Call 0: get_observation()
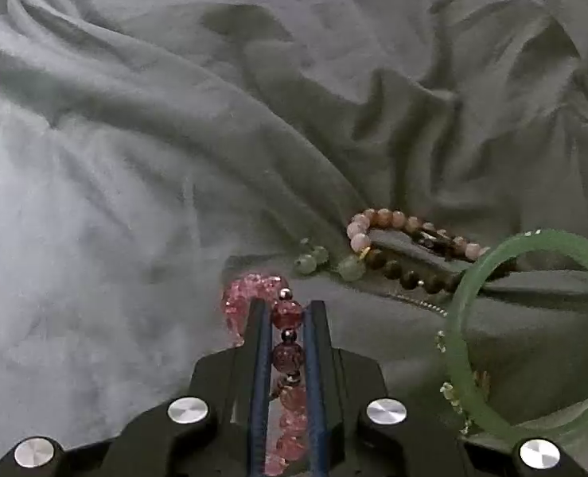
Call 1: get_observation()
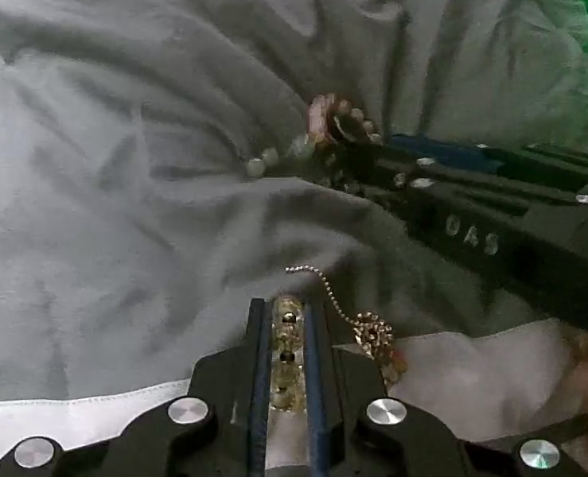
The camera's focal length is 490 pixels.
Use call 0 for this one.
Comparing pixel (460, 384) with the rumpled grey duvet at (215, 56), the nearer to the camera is pixel (460, 384).
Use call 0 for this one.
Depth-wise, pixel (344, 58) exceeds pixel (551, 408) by 109 mm.
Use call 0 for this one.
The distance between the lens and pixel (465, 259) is 215 mm.
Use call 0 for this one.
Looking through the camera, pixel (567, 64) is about 239 mm away.
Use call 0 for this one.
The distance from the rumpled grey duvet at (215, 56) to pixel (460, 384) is 181 mm.
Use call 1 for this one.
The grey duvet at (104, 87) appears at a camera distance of 190 mm.
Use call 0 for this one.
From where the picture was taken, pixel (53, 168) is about 190 mm away.
